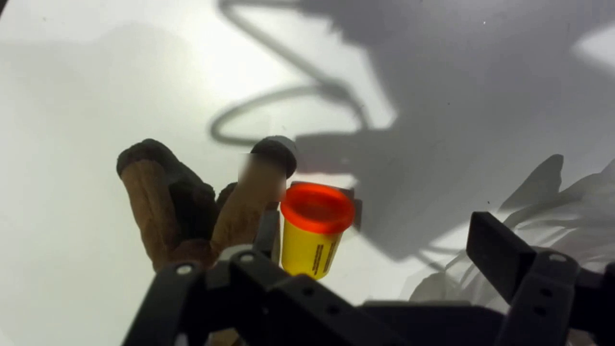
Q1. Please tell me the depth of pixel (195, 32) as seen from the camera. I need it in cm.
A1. 23.3 cm.

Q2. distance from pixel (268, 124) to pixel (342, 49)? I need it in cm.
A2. 7.3 cm.

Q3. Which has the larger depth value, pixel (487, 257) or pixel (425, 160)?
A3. Pixel (425, 160).

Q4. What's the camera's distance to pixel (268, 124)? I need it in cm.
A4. 25.5 cm.

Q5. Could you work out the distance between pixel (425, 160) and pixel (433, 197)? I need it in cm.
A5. 3.2 cm.

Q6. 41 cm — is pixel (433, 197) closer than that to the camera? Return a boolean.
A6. True

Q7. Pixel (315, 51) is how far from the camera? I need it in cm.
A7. 23.6 cm.

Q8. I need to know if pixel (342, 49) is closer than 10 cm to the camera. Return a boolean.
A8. False

